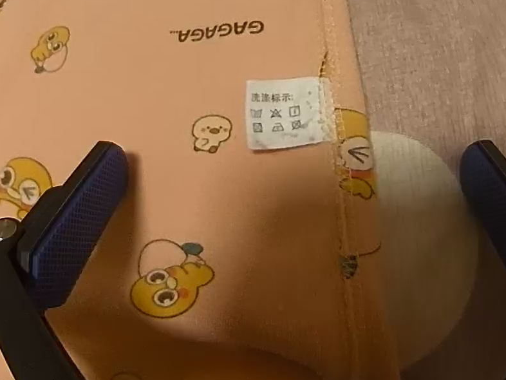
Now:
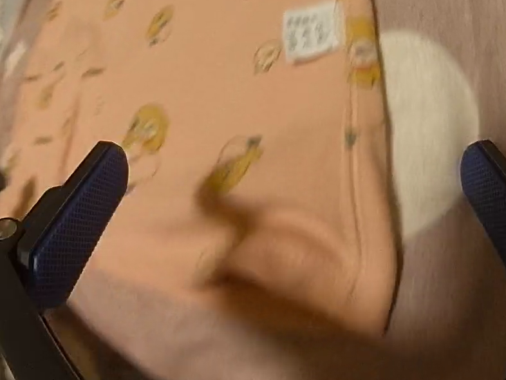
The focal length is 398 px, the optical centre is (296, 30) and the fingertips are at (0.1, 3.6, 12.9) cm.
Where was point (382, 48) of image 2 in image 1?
[375, 149]
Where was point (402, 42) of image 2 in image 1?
[402, 146]
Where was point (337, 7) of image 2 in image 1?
[322, 88]
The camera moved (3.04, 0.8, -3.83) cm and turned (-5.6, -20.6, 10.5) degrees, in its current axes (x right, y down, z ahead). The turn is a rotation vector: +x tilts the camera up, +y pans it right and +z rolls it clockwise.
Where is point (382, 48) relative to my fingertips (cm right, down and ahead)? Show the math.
Match in image 1: (375, 149)
Lens distortion: small
With the camera's turn undone = (375, 149) rotated by (5.6, 20.6, -10.5) degrees = (559, 90)
Parallax in x = 559 − 382 = 177 px
Pixels from centre = 559 − 296 = 263 px
Depth = (focal length × move right − pixels from centre × move ahead) / parallax = (398 × 3.04 − 263 × (-3.83)) / 177 = (1209.92 − (-1007.29)) / 177 = 2217.21 / 177 = 12.5 cm
Right of the camera = (x − centre x) × depth / focal length = (382 − 296) × 12.5 / 398 = 2.7 cm
Down from the camera = (y − centre y) × depth / focal length = (48 − 30) × 12.5 / 398 = 0.6 cm
Offset = (right, down, depth) − fingertips = (2.7, 0.6, 12.5) − (0.1, 3.6, 12.9) = (2.6, -3.0, -0.4) cm
Would the fingertips close on that exact spot? no
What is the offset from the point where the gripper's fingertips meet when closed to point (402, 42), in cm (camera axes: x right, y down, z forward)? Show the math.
Match in image 1: (402, 146)
Lens distortion: small
With the camera's turn undone = (402, 146) rotated by (5.6, 20.6, -10.5) degrees = (595, 84)
Parallax in x = 595 − 402 = 193 px
Pixels from centre = 595 − 296 = 299 px
Depth = (focal length × move right − pixels from centre × move ahead) / parallax = (398 × 3.04 − 299 × (-3.83)) / 193 = (1209.92 − (-1145.17)) / 193 = 2355.09 / 193 = 12.2 cm
Right of the camera = (x − centre x) × depth / focal length = (402 − 296) × 12.2 / 398 = 3.2 cm
Down from the camera = (y − centre y) × depth / focal length = (42 − 30) × 12.2 / 398 = 0.4 cm
Offset = (right, down, depth) − fingertips = (3.2, 0.4, 12.2) − (0.1, 3.6, 12.9) = (3.1, -3.2, -0.7) cm
Would the fingertips close on that exact spot? no
